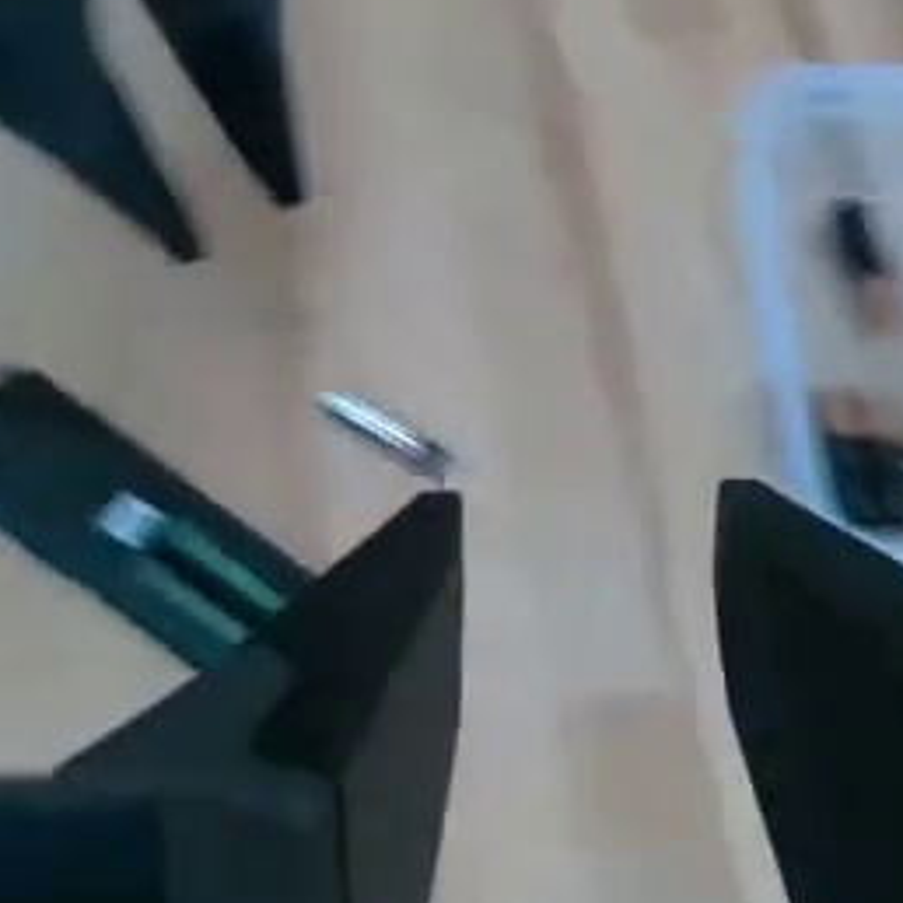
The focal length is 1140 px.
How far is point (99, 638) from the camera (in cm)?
33.1
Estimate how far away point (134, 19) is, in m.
0.416
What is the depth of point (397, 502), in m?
0.362
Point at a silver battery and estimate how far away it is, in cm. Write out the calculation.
Pixel: (386, 435)
Edges: (327, 393), (451, 473)
Span in the image = sqrt((451 - 327)^2 + (473 - 393)^2) = 148 px
Physical span ≈ 4.8 cm
Depth = focal length * physical span / span in the image = 1140 * 4.8 / 148 = 37.0 cm
